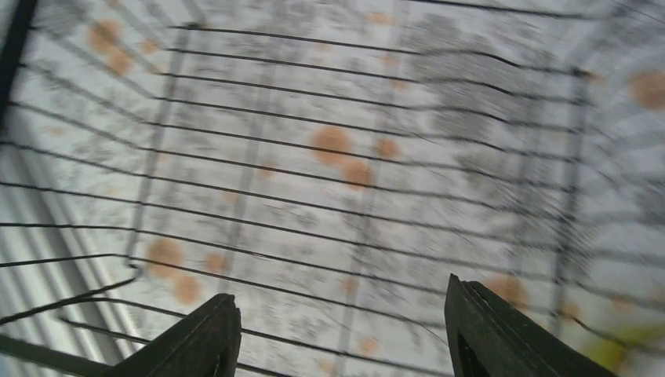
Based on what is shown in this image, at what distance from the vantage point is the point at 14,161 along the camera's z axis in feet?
1.215

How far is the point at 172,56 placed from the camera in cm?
36.9

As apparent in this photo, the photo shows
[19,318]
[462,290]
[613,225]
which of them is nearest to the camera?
[462,290]

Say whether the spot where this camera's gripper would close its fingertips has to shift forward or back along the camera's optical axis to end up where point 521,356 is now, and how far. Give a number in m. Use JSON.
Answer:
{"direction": "back", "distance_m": 0.037}

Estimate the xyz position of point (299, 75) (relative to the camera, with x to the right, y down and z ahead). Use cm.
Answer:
(-3.6, -12.1, 35.0)

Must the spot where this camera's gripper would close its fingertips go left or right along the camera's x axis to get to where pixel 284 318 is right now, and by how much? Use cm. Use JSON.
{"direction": "left", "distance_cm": 4.9}

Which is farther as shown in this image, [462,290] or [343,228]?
[343,228]

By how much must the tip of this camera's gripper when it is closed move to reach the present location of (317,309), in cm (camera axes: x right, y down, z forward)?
(-1.8, 7.8, 22.4)

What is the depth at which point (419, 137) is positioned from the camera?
12.96 inches

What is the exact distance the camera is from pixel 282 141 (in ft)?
1.126

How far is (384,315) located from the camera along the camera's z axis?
12.27 inches

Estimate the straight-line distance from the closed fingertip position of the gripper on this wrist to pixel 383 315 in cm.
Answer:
23.5

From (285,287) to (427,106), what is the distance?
225 millimetres

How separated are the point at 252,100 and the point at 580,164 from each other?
0.326 meters

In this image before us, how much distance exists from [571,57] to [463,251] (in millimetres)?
216

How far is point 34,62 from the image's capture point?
0.386 meters

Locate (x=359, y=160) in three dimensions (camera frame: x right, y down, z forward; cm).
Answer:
(2.5, -3.0, 33.2)

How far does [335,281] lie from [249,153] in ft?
0.506

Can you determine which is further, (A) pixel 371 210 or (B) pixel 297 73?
(B) pixel 297 73

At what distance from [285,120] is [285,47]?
0.080 meters

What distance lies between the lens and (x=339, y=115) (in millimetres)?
340

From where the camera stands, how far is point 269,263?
32.9 cm

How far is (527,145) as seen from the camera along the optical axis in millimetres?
317

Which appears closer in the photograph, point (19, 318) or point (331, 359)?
point (331, 359)

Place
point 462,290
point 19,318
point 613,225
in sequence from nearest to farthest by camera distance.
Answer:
point 462,290, point 613,225, point 19,318

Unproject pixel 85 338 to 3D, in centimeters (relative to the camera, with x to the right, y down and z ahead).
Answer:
(-25.0, 14.8, 33.5)

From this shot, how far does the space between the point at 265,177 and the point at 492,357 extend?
293mm
